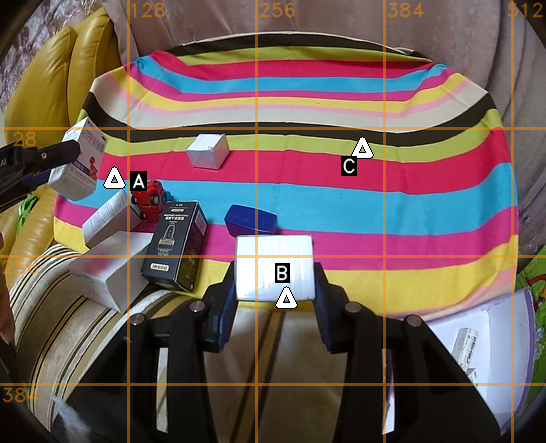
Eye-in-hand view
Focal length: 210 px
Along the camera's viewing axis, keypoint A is 0.30 metres out.
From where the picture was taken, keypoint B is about 0.09 metres away.
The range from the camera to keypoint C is 0.30 metres.
